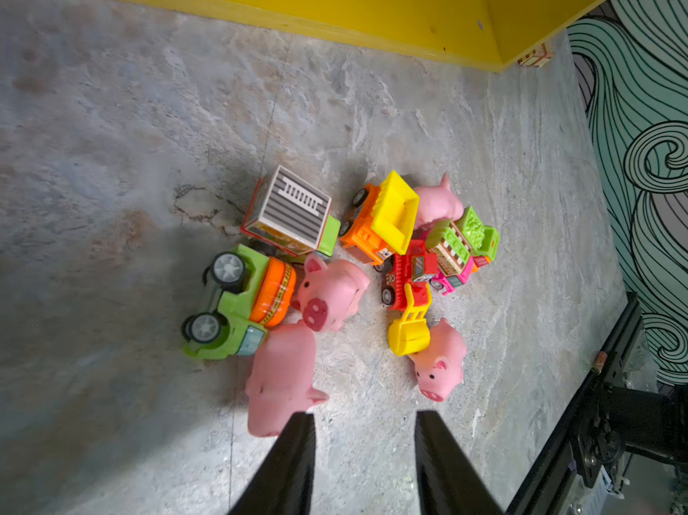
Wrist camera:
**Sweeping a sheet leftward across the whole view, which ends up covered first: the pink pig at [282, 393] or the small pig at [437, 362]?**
The small pig

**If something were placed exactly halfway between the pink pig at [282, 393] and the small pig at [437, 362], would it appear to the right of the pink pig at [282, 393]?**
Yes

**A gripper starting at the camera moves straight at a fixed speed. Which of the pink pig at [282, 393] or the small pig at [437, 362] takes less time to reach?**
The pink pig

